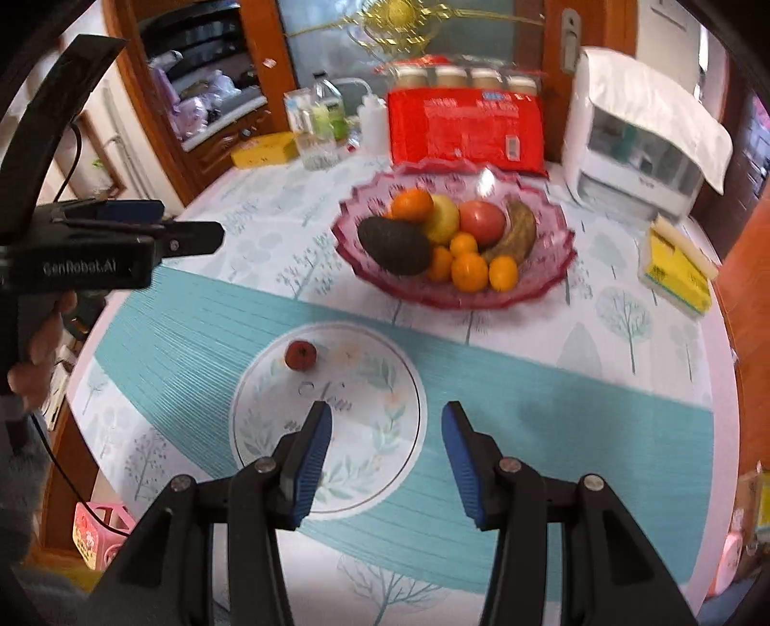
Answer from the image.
Ranking the dark avocado at (397, 246) and the yellow box at (274, 149) by distance from the camera, which comes out farther?
1: the dark avocado
2: the yellow box
Answer: 2
Based on this photo, what's the distance between the dark avocado at (397, 246) and the yellow box at (274, 149)?
1: 200 mm
2: 320 mm
3: 514 mm
4: 825 mm
Answer: 3
how long is the dark avocado at (397, 246)
1: 140 mm
2: 39 mm
3: 74 mm
Answer: 3
distance camera the red apple at (482, 220)
1: 65 mm
2: 664 mm
3: 141 mm
4: 306 mm
Answer: 4
